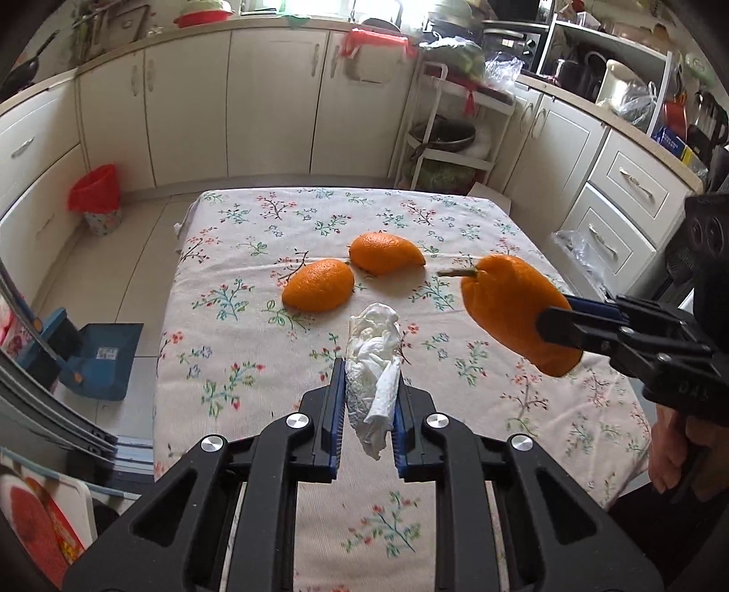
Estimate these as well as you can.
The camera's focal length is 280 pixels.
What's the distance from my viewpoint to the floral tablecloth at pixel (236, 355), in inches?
7.6 inches.

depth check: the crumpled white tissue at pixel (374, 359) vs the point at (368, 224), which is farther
The point at (368, 224).

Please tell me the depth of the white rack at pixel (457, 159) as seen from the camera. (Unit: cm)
97.5 centimeters.

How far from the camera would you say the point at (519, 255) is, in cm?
36.8 centimeters.

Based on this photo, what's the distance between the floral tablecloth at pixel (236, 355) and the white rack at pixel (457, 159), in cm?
108.7 centimeters.

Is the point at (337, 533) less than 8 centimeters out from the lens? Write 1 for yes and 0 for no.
0

